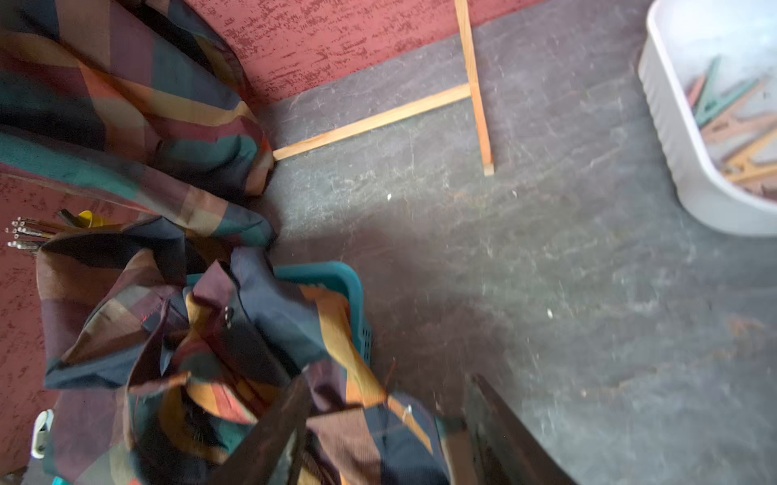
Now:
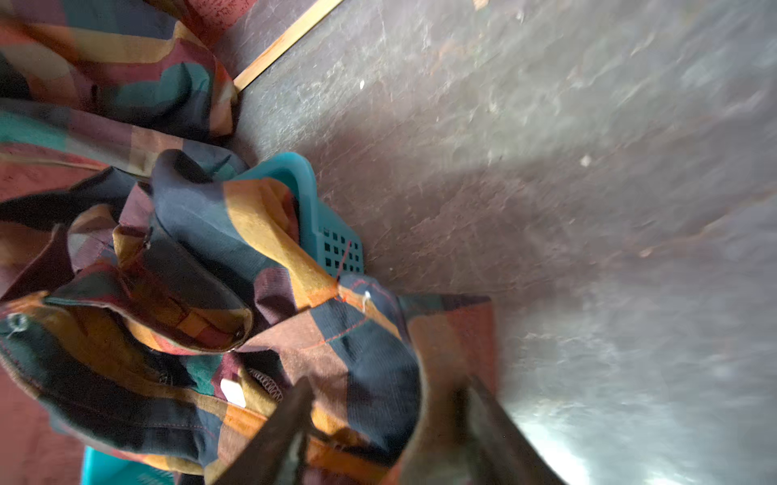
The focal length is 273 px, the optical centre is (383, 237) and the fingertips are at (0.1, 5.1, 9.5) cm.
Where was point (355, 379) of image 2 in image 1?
[386, 468]
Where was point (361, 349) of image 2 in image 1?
[394, 446]
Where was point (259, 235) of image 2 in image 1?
[340, 349]
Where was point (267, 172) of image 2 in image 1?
[322, 274]
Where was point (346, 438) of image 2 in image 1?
out of view
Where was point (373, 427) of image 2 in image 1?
out of view
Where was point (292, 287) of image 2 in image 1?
[346, 384]
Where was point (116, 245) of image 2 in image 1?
[191, 313]
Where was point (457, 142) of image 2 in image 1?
[460, 269]
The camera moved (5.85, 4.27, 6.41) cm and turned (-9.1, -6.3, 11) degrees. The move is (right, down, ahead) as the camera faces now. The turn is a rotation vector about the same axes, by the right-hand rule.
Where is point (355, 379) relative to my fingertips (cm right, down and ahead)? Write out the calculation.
In image 1: (386, 468)
Lens distortion: small
Without the rotation = (386, 468) rotated by (9.1, 6.3, -11) degrees = (450, 398)
Shift in x = 450 - 355 = 95 px
Pixels from centre = 450 - 383 = 67 px
Depth = (focal length * move right - pixels from centre * move ahead) / shift = (273 * 5.85 - 67 * 6.41) / 95 = (1597.05 - 429.47) / 95 = 1167.58 / 95 = 12.3 cm
Right of the camera ≈ -1.3 cm
Down from the camera ≈ 6.0 cm
From the fingertips = (right, down, depth) - fingertips = (-1.3, 6.0, 12.3) - (0.1, 5.1, 9.5) = (-1.4, 0.9, 2.8) cm
Between the fingers? no
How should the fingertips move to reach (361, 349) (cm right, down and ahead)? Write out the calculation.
In image 1: (394, 446)
Lens distortion: small
Without the rotation = (394, 446) rotated by (9.1, 6.3, -11) degrees = (454, 379)
Shift in x = 454 - 361 = 93 px
Pixels from centre = 454 - 383 = 71 px
Depth = (focal length * move right - pixels from centre * move ahead) / shift = (273 * 5.85 - 71 * 6.41) / 93 = (1597.05 - 455.11) / 93 = 1141.94 / 93 = 12.3 cm
Right of the camera ≈ -1.0 cm
Down from the camera ≈ 4.7 cm
From the fingertips = (right, down, depth) - fingertips = (-1.0, 4.7, 12.3) - (0.1, 5.1, 9.5) = (-1.1, -0.4, 2.8) cm
Between the fingers? no
